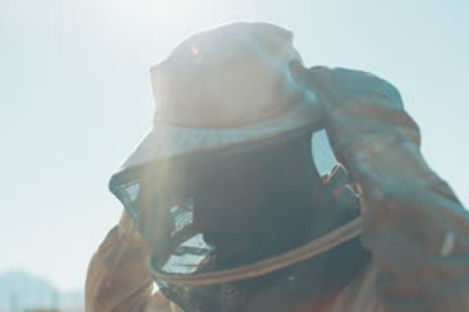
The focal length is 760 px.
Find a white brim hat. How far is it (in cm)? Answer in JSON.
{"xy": [224, 97], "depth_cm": 100.5}
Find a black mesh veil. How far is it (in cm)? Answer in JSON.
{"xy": [196, 257], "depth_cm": 108.9}
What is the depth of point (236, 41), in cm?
102.1
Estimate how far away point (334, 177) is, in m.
1.064
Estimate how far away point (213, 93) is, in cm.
100.9
